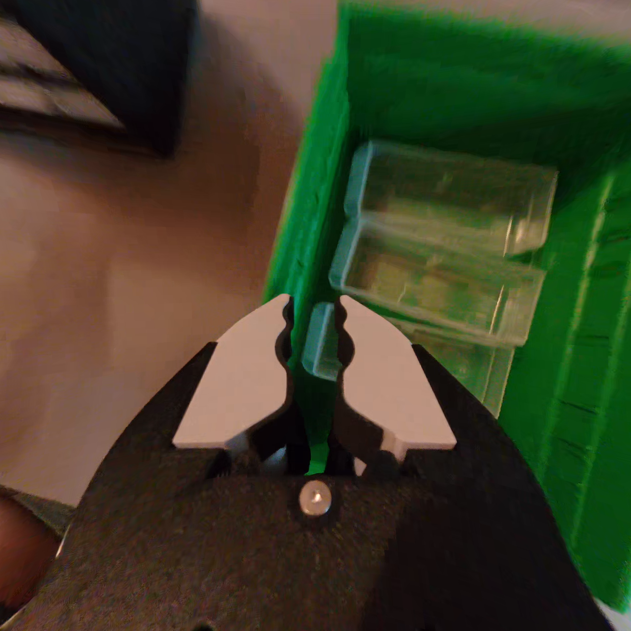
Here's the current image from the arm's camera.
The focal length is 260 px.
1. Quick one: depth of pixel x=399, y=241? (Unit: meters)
0.231 meters.
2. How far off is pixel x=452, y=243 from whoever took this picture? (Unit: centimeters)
23.6 centimeters.
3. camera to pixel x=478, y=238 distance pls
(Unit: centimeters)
23.5 centimeters.
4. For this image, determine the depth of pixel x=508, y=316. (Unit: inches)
8.5 inches.
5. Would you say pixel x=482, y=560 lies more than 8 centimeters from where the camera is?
No.
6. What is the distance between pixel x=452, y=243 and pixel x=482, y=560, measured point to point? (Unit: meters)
0.239 meters.
